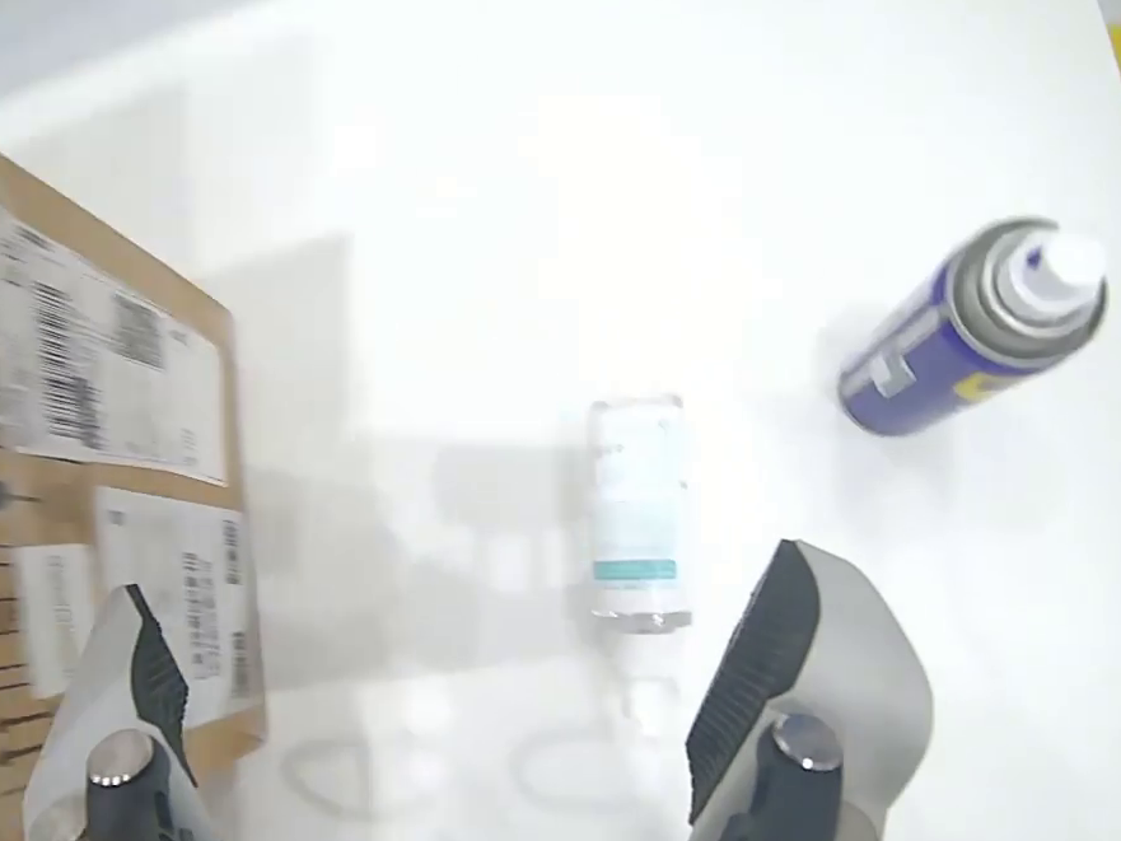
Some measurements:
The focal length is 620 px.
sensor-to-blue spray can distance (mm): 169
the blue spray can width, estimated (mm): 40
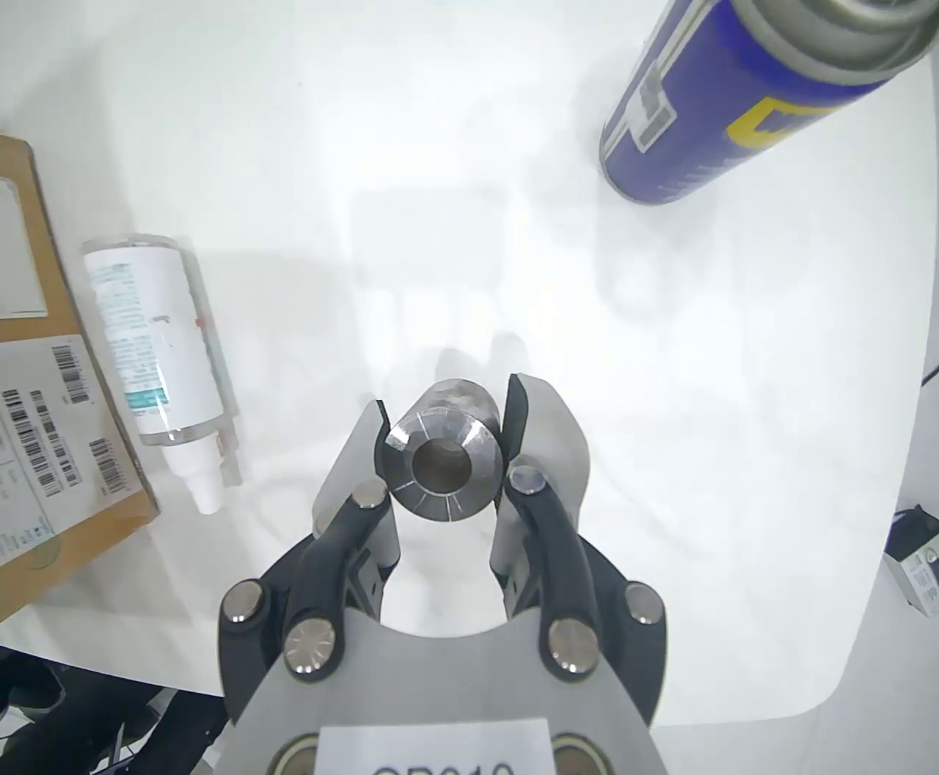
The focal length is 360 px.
sensor-to-white table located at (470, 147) distance (mm): 144
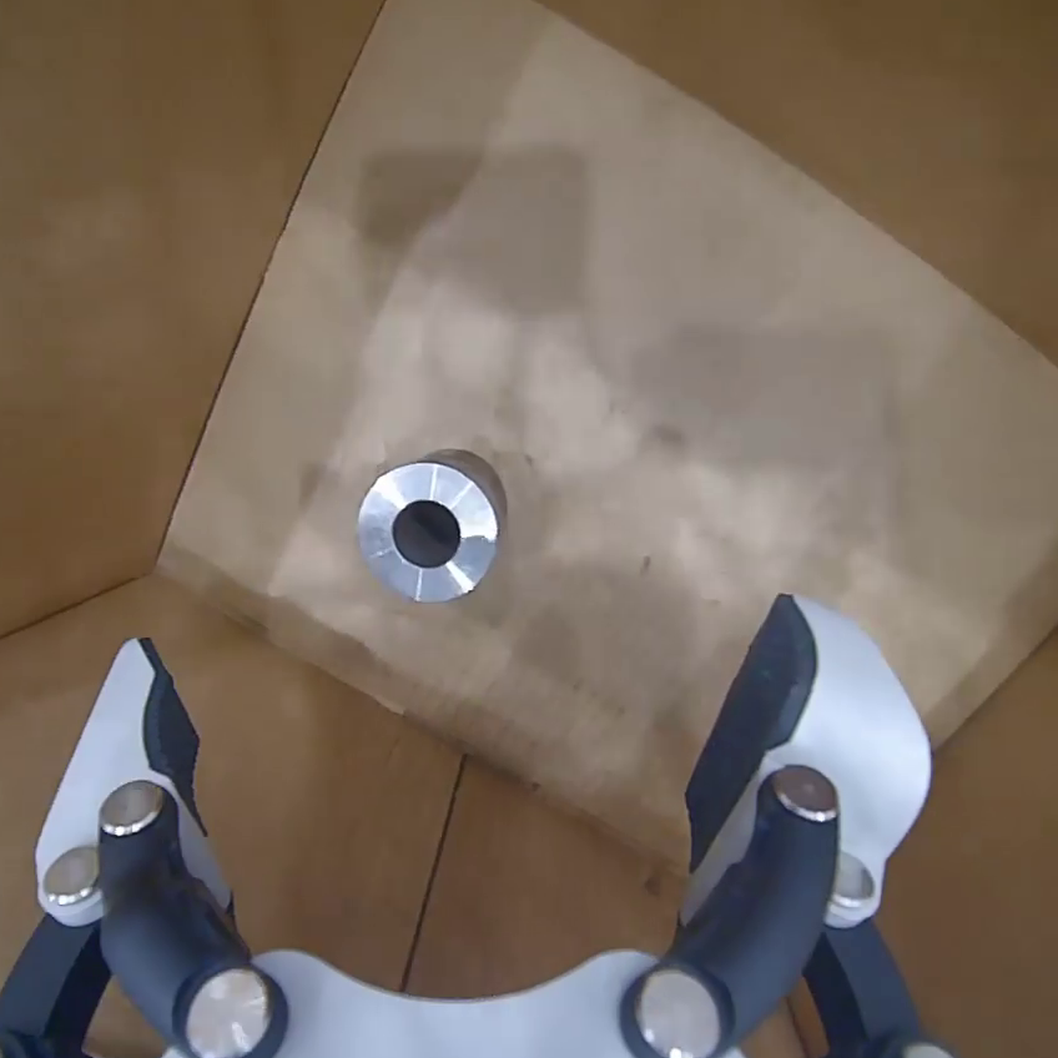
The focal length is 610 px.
sensor-to-small metal cylinder distance (mm): 174
